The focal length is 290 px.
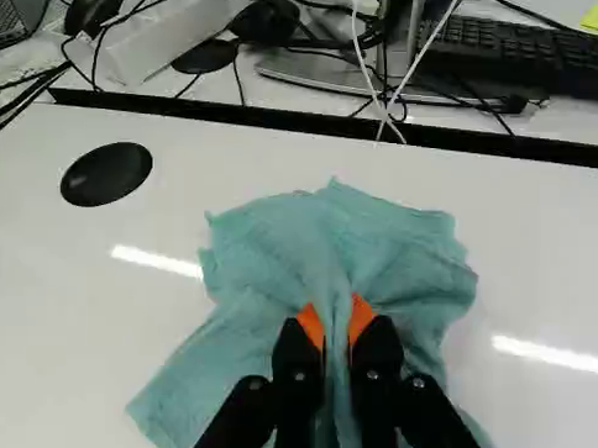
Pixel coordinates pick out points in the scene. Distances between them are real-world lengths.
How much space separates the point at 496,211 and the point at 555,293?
0.078 meters

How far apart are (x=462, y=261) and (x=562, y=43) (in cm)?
32.0

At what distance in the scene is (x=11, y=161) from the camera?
366 mm

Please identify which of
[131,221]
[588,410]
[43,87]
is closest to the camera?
[588,410]

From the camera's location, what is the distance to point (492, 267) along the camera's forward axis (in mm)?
205

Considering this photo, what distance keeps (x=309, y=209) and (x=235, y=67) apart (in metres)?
0.298

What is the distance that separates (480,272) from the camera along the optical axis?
20.4 cm

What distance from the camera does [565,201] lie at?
230 mm

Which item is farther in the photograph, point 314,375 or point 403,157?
point 403,157

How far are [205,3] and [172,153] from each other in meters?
0.240

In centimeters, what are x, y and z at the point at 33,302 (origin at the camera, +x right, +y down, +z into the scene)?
(-20.6, 6.3, 24.6)

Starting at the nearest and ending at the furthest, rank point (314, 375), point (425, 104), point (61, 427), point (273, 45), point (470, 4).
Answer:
point (314, 375) < point (61, 427) < point (425, 104) < point (273, 45) < point (470, 4)

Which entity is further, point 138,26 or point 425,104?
point 138,26

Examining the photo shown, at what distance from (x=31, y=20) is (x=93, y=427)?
2.794 feet

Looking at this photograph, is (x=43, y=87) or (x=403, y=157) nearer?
(x=403, y=157)

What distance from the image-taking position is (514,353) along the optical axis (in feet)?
0.549

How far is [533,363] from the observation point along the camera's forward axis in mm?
162

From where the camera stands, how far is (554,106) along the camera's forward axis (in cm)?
30.1

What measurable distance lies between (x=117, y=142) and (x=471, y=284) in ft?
1.243

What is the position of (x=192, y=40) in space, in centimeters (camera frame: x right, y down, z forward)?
(-14.0, -24.3, 44.2)

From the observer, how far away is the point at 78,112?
1.332 ft

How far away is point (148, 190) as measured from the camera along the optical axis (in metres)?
0.304

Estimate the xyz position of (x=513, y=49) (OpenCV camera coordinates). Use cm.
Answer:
(23.1, -18.8, 31.2)
